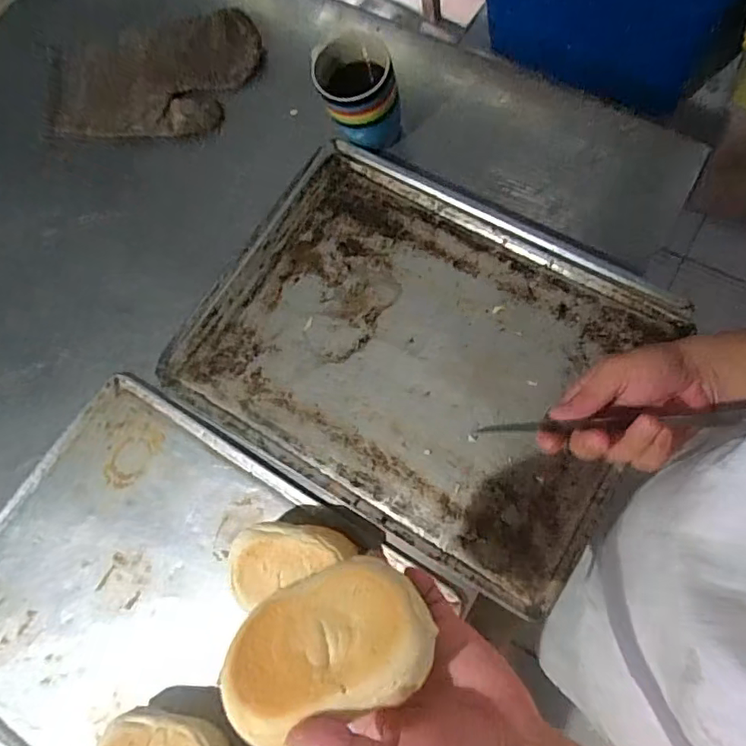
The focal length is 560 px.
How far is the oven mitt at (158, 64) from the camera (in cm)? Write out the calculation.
Edge pixels: (52, 111), (263, 60)
True size ~ 28.3 cm
Size in the image = sqrt((263 - 52)**2 + (111 - 60)**2) = 217 px
Depth = focal length * true size / size in the image = 560 * 28.3 / 217 = 73.0 cm
